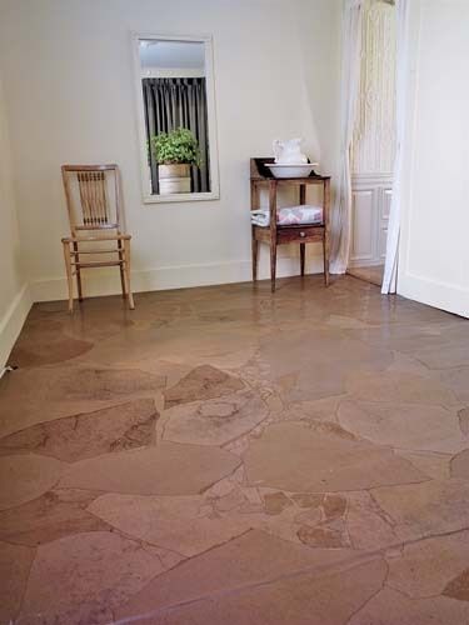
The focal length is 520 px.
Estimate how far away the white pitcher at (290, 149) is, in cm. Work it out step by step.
Edge pixels: (274, 157), (307, 157)
Actual span ~ 27.4 cm
Span in pixels = 307 - 274 = 33 px
Depth = focal length * actual span / span in pixels = 520 * 27.4 / 33 = 431.8 cm
